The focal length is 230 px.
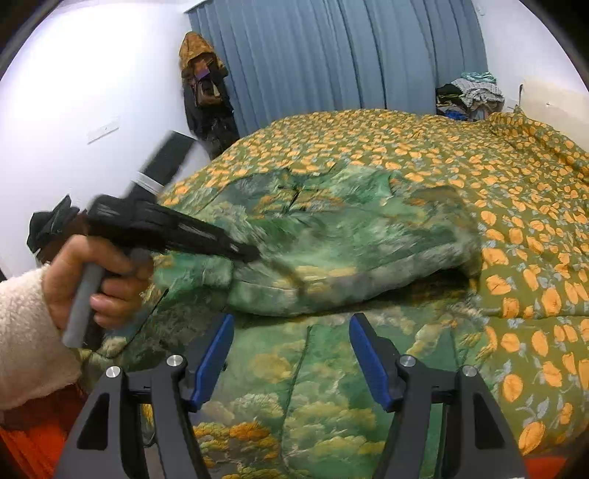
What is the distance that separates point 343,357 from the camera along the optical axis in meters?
0.165

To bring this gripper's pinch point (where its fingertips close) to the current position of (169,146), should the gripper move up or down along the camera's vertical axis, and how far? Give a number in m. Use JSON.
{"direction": "up", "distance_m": 0.127}

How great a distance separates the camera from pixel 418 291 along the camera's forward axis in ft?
0.673

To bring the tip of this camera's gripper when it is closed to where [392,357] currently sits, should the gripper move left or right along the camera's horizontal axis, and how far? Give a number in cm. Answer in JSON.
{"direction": "right", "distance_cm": 3.8}

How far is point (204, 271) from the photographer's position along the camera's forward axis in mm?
291

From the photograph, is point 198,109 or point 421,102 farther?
point 198,109

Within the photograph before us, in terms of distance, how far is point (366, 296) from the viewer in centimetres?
19.8

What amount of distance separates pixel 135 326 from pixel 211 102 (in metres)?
2.298

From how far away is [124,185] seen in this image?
4.869 ft

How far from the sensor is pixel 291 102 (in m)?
2.020

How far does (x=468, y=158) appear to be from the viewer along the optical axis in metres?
0.540

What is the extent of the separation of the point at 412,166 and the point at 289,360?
58.4cm

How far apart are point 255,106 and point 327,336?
8.755 feet

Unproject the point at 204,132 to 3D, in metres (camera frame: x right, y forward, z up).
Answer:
(-0.921, 2.069, 1.314)

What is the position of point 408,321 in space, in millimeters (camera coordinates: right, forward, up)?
(107, 178, -61)

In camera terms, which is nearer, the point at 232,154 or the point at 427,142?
the point at 427,142

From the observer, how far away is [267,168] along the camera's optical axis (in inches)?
25.82

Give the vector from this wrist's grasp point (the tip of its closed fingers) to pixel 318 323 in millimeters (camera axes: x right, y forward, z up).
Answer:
(25, 70, -26)

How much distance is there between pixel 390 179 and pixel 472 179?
29.5 centimetres

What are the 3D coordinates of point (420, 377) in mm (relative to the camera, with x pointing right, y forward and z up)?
(45, 60, -42)

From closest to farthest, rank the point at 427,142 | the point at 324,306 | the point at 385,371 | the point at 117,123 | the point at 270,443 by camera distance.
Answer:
the point at 385,371 < the point at 270,443 < the point at 324,306 < the point at 427,142 < the point at 117,123

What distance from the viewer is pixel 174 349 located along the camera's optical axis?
19.5 centimetres

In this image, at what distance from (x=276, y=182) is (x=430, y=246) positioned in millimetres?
373

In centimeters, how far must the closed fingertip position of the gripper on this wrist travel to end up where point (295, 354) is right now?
7.0

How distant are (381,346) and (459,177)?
0.594m

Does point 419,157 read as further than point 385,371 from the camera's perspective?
Yes

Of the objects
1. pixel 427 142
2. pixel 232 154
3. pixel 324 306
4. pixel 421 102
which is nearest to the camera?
pixel 324 306
